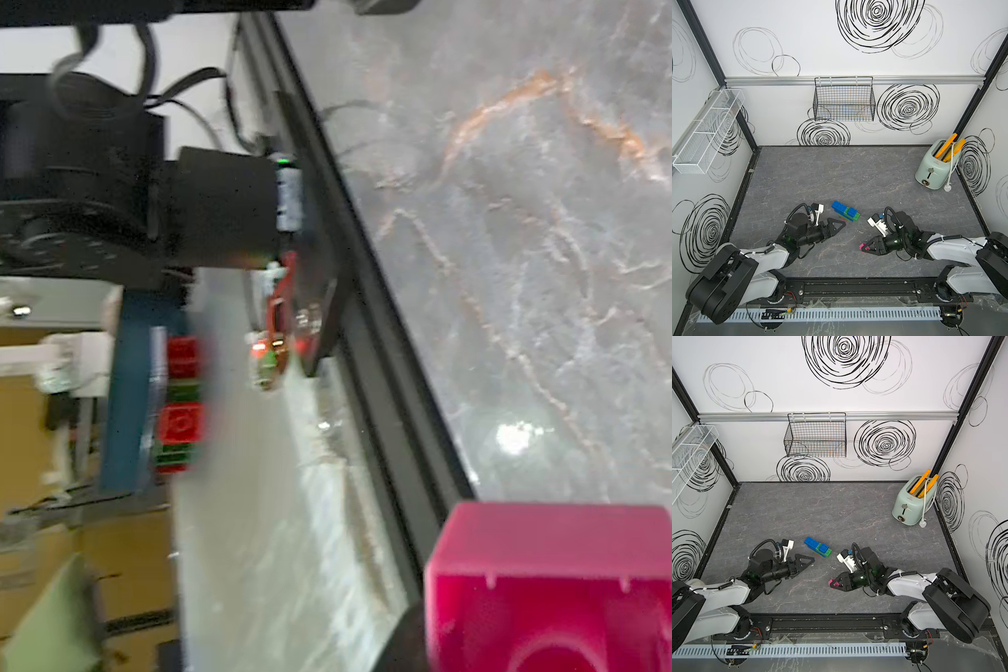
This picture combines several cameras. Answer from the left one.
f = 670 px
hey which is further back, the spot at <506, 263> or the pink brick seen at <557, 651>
spot at <506, 263>

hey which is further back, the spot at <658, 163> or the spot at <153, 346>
spot at <153, 346>

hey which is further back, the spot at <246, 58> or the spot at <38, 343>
spot at <38, 343>

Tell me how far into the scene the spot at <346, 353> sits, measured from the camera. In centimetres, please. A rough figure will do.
35

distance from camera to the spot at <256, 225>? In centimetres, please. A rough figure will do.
40

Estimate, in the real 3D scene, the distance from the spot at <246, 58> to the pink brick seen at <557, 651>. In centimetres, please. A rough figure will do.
60

